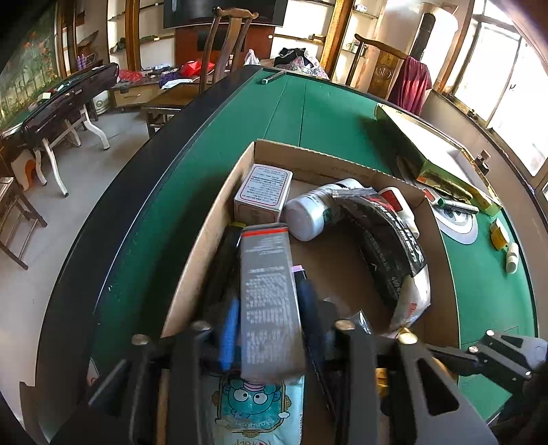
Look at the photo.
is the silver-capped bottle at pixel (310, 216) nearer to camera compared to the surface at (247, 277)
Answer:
No
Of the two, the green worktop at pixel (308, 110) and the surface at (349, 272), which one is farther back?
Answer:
The green worktop at pixel (308, 110)
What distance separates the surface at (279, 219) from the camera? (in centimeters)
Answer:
15.2 centimeters
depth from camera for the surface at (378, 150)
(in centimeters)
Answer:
29.8 centimeters
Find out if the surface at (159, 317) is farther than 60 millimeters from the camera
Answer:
Yes
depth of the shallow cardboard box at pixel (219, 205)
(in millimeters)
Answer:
143 millimeters
